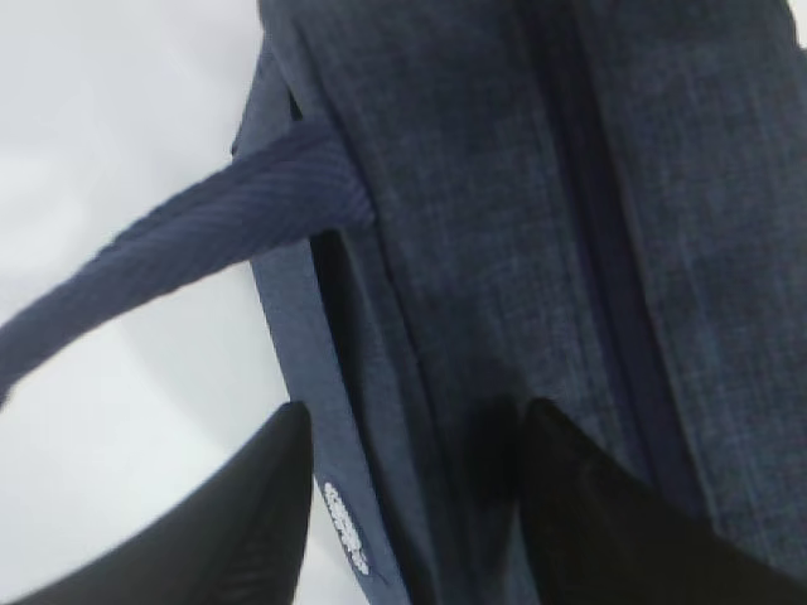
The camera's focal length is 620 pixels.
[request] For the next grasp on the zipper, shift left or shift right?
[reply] Right for the zipper.
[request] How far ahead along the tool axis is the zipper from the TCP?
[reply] It's 0.7 centimeters.
